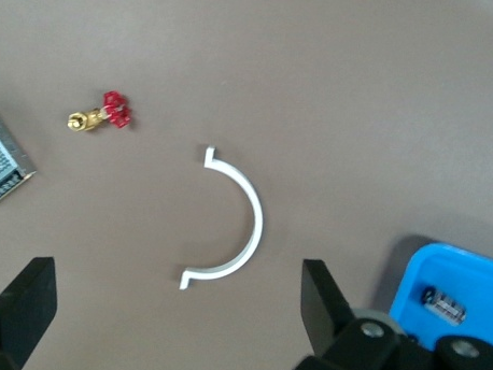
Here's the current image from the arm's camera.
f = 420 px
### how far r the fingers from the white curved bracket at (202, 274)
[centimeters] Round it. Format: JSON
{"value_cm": 43}

